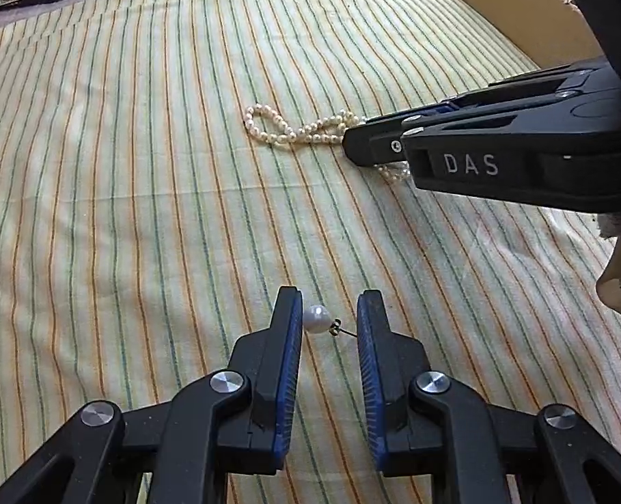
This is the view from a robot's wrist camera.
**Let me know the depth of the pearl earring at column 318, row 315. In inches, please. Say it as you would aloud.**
six inches

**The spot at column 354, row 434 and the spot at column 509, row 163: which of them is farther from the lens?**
the spot at column 354, row 434

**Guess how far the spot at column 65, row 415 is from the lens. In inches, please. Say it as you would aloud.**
five inches

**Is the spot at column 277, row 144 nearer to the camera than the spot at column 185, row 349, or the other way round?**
the spot at column 185, row 349

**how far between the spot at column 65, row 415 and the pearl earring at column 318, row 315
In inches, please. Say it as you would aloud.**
four inches

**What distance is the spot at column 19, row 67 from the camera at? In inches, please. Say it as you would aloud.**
eight inches

